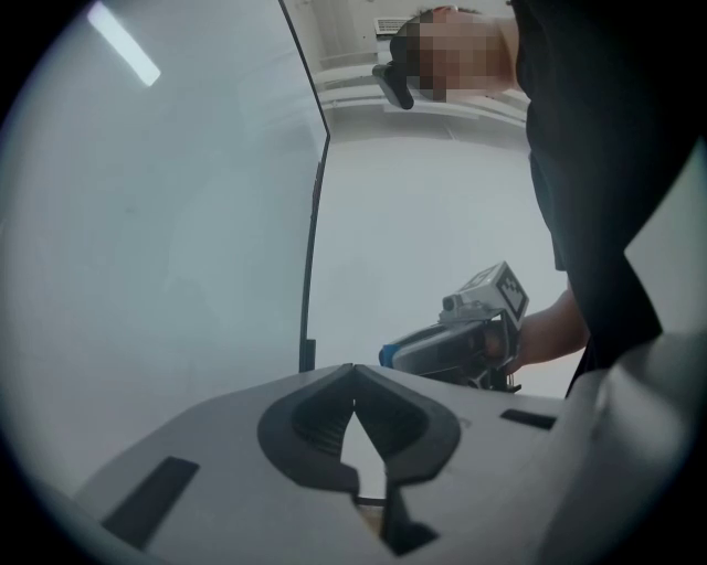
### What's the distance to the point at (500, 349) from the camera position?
Approximately 138 mm.

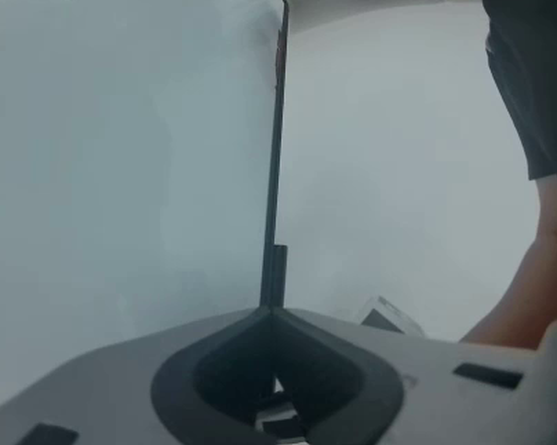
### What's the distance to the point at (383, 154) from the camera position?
Approximately 780 mm.

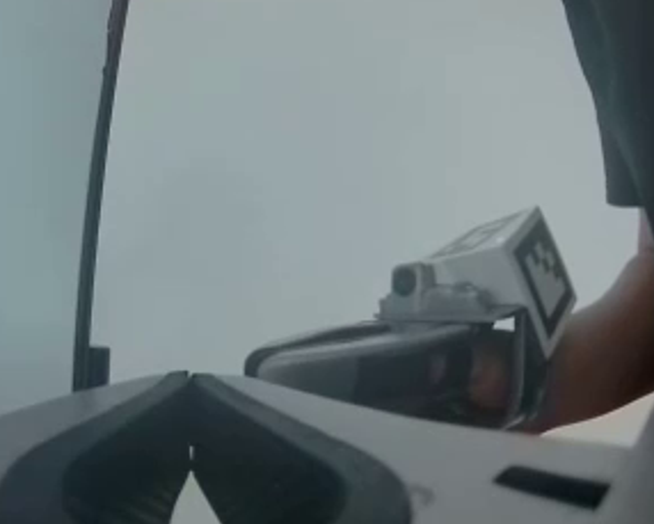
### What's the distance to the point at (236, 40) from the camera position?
Approximately 901 mm.

